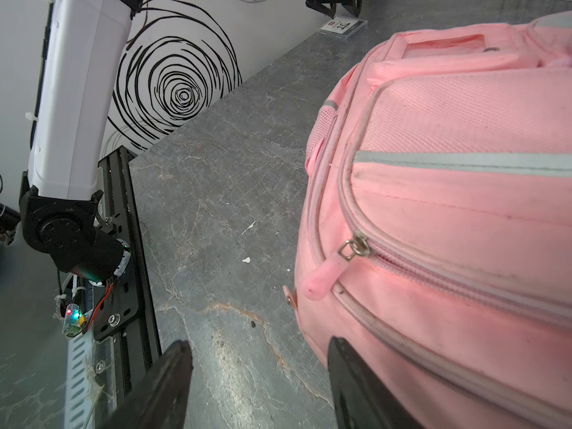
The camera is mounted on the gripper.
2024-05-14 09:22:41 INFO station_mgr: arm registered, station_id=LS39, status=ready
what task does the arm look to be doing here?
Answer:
Probably working the bag's zipper
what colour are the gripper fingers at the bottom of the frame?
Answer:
The gripper fingers are black.
Tell me the distance from the viewpoint to the pink fabric @ x=461, y=186. Give it in inches. Use a full sentence.
Answer:
The picture puts the pink fabric @ x=461, y=186 at a depth of 4.8 in.
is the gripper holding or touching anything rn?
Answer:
No, the fingers are open and don't appear to be holding anything.
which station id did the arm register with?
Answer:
LS39
